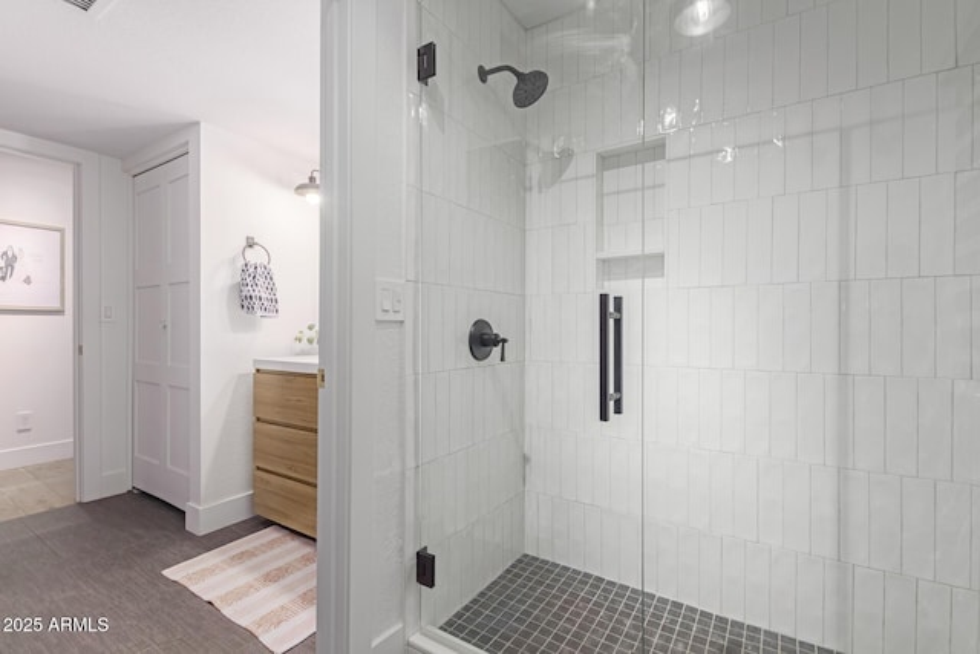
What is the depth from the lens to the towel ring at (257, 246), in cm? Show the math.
Edge pixels: (242, 251), (271, 257)
Real size across the line of sight ≈ 18.6 cm
Size in pixels = √((271 - 242)² + (257 - 251)²) = 30 px
Focal length ≈ 450 px
Distance = focal length × real size / size in pixels = 450 × 18.6 / 30 = 279.0 cm
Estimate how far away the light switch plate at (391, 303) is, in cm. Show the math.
Edge pixels: (389, 279), (389, 322)
Real size across the line of sight ≈ 13.0 cm
Size in pixels = 322 - 279 = 43 px
Distance = focal length × real size / size in pixels = 450 × 13.0 / 43 = 136.0 cm
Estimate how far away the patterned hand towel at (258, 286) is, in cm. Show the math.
Edge pixels: (258, 261), (258, 317)
Real size across the line of sight ≈ 32.7 cm
Size in pixels = 317 - 261 = 56 px
Distance = focal length × real size / size in pixels = 450 × 32.7 / 56 = 262.8 cm
